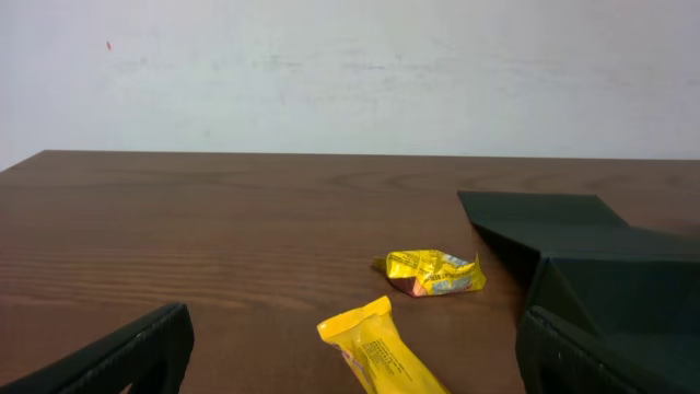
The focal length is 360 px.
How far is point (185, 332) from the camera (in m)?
0.093
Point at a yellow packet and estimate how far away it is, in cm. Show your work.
Location: (427, 273)
Endpoints: (386, 275), (481, 269)
Apparent span = sqrt((481 - 386)^2 + (275 - 269)^2) = 95 px
Real span: about 9.0 cm
Depth = focal length * real span / apparent span = 360 * 9.0 / 95 = 34.1 cm
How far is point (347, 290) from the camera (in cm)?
33.9
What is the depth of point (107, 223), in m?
0.429
